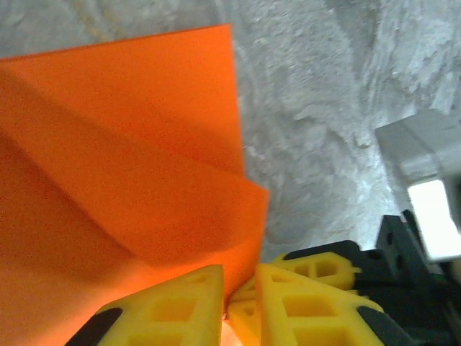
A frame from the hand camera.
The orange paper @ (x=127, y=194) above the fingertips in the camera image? yes
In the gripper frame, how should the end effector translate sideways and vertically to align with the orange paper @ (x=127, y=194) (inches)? left 1.3 in; up 1.1 in
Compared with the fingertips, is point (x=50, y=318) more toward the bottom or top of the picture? bottom
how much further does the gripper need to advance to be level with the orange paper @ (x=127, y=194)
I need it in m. around 0.005 m
